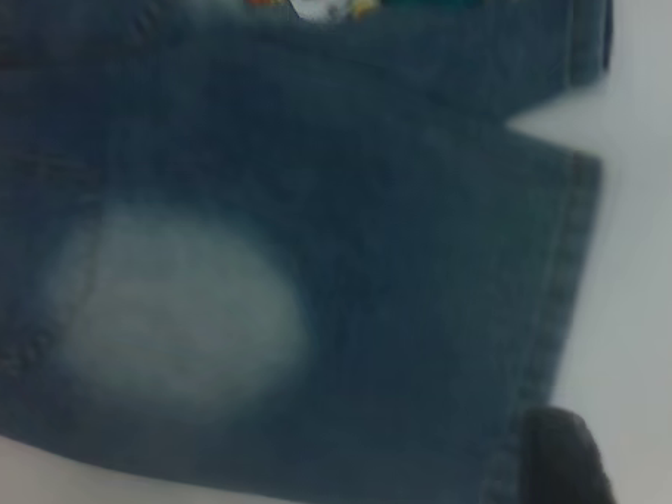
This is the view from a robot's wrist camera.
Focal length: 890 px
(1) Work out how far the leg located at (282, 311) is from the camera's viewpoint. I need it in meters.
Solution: About 0.447 meters.
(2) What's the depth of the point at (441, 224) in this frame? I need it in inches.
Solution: Around 17.3 inches.
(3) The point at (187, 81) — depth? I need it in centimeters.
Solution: Maybe 50.1 centimeters.
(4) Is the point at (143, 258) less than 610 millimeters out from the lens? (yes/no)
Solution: yes
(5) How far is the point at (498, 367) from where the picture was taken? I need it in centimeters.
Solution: It's 41.0 centimeters away.
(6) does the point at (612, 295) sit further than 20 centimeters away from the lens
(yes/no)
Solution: yes
